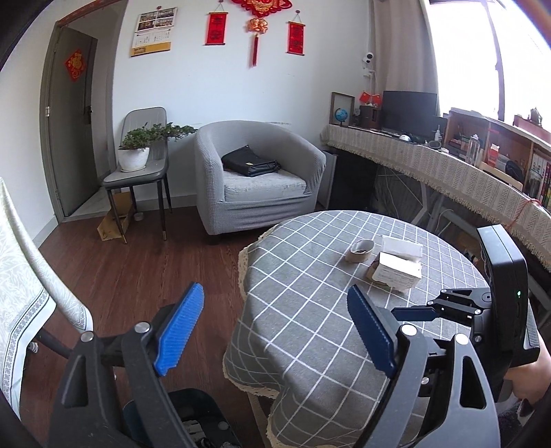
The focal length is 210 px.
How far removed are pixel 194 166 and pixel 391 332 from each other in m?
1.615

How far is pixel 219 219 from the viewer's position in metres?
1.056

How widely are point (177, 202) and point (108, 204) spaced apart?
0.846 meters

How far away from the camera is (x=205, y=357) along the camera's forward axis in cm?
61.9

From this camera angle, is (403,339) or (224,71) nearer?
(403,339)

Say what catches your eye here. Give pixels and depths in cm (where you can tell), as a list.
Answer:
- white cardboard box (399, 265): 26.1 cm
- round table (310, 276): 29.2 cm
- small cardboard tape roll (362, 251)

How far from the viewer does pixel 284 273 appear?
0.293 metres

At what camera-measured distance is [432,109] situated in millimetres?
966

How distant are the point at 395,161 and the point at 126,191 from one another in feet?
6.301

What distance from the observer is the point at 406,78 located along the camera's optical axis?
3.643 ft

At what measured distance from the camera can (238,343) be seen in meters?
0.240

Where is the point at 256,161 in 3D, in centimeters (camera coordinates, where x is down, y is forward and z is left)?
(-41.5, 127.1, 11.1)

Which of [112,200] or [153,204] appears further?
[153,204]

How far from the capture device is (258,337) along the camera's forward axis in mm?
205

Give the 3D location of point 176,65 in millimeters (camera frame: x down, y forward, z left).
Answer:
(-1154, 1057, 691)

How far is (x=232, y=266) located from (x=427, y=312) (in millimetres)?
972

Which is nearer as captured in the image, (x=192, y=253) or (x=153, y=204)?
(x=192, y=253)

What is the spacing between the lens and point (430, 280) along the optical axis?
284mm
